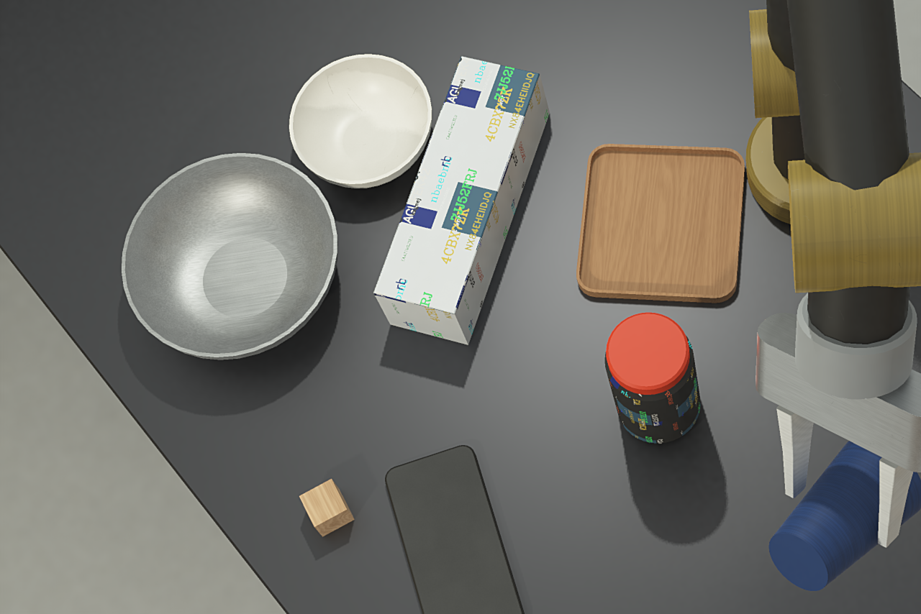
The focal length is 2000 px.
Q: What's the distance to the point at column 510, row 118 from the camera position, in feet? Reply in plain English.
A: The camera depth at the point at column 510, row 118 is 5.3ft.
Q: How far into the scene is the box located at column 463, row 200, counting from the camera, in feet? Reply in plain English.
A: The camera depth at the box located at column 463, row 200 is 5.2ft.
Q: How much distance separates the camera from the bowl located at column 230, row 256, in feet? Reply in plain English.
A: The bowl located at column 230, row 256 lies at roughly 5.5ft from the camera.
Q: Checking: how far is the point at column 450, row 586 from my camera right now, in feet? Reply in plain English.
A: The estimated depth of the point at column 450, row 586 from the camera is 5.1ft.
